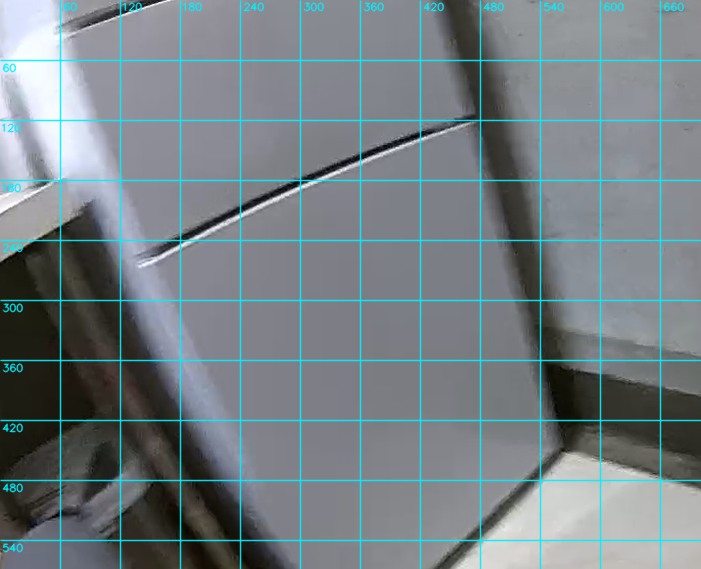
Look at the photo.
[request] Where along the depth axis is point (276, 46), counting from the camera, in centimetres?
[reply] 70.7
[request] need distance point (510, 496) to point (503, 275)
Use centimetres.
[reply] 37.2
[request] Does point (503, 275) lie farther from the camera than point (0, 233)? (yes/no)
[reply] yes
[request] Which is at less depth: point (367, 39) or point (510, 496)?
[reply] point (367, 39)
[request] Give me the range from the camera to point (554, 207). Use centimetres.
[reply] 94.6
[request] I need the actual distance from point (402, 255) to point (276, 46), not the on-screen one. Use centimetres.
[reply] 31.7
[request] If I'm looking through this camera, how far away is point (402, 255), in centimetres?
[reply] 82.2
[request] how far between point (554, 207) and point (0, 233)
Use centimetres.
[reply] 77.5
